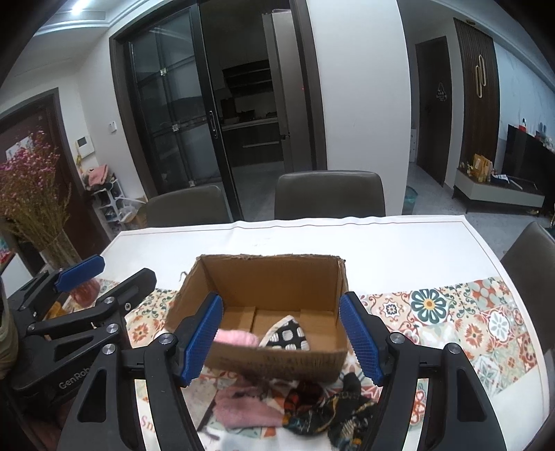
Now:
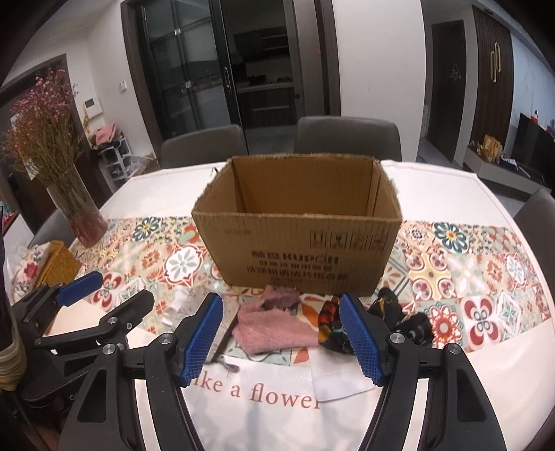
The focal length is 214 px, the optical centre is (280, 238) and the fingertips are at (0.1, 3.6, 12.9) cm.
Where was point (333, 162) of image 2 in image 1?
[297, 262]
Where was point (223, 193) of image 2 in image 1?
[194, 293]
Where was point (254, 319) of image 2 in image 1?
[229, 404]
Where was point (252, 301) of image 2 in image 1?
[226, 390]
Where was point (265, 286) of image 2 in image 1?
[238, 374]
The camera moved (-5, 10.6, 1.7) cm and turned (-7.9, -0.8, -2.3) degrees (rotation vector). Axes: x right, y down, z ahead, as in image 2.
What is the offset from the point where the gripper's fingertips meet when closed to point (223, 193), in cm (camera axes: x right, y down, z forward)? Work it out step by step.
Match in image 1: (194, 293)
Lens distortion: too large to triangulate
Depth: about 30.6 cm
Right of the camera: about -8.5 cm
Down from the camera: about -6.8 cm
From the fingertips = (right, down, depth) - fingertips = (-8.5, -6.8, 30.6) - (0.1, 3.6, 12.9) = (-8.6, -10.4, 17.7) cm
Between the fingers? no
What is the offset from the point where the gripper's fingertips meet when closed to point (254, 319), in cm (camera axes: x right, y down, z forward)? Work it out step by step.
Match in image 1: (229, 404)
Lens distortion: too large to triangulate
Depth: about 25.8 cm
Right of the camera: about -3.3 cm
Down from the camera: about 10.3 cm
From the fingertips = (right, down, depth) - fingertips = (-3.3, 10.3, 25.8) - (0.1, 3.6, 12.9) = (-3.4, 6.7, 12.9) cm
Between the fingers? no
